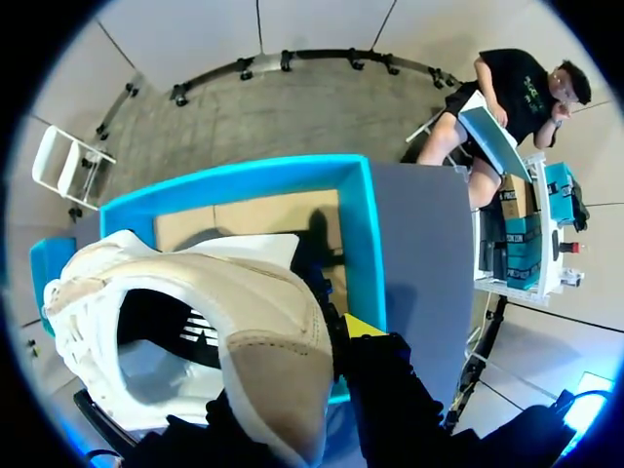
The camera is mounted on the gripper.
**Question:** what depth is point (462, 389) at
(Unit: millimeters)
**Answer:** 1344

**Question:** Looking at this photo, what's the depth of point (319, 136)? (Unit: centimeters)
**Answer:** 113.9

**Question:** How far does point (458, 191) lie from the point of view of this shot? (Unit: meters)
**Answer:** 0.386

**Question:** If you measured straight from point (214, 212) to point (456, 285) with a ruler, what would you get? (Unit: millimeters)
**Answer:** 512

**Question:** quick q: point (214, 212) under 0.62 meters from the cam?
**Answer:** Yes.

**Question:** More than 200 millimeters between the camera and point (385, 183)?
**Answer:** Yes.

